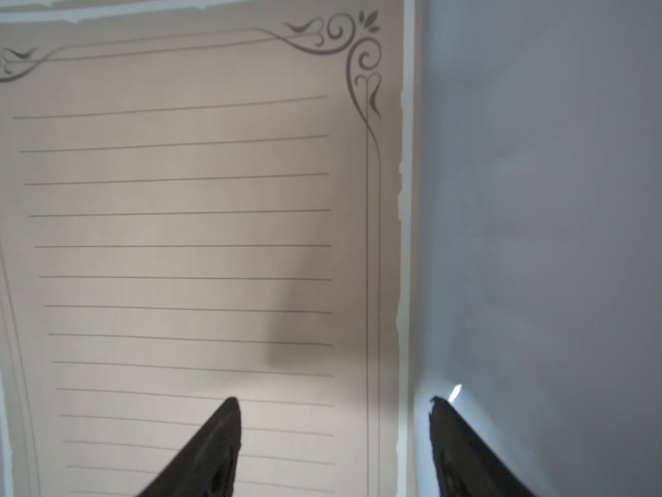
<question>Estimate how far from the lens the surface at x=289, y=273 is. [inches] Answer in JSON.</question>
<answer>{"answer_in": 4.2}</answer>
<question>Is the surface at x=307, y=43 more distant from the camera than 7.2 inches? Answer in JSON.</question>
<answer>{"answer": false}</answer>
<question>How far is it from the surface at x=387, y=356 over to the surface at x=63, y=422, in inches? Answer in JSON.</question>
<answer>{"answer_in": 5.9}</answer>
